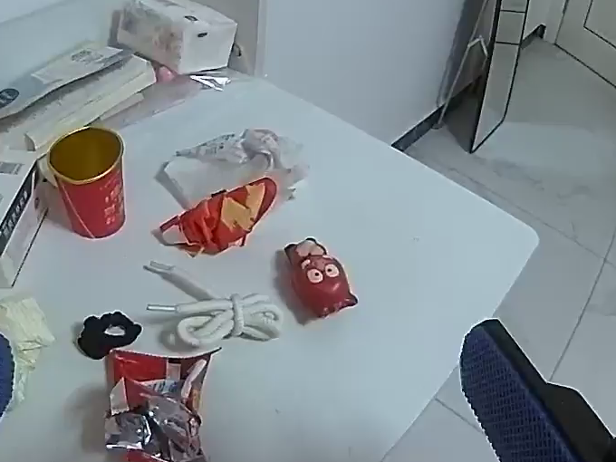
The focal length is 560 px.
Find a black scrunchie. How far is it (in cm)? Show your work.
Pixel: (109, 331)
Opposite edges: (76, 346), (132, 319)
Size in pixels = sqrt((132 - 76)^2 + (346 - 319)^2) = 62 px
Actual size: about 4.8 cm
Distance from the camera = focal length * actual size / size in pixels = 560 * 4.8 / 62 = 43.4 cm
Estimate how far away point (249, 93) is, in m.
0.686
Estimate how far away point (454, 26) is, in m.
1.713
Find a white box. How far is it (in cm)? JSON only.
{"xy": [1, 218], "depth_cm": 42.1}
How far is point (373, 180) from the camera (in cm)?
56.5
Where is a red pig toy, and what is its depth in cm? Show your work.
Pixel: (318, 277)
Opposite edges: (291, 287), (343, 266)
Size in pixels = sqrt((343 - 291)^2 + (287 - 266)^2) = 56 px
Actual size: about 4.4 cm
Distance from the camera = focal length * actual size / size in pixels = 560 * 4.4 / 56 = 44.0 cm
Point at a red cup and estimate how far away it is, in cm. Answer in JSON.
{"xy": [90, 191], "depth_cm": 44.7}
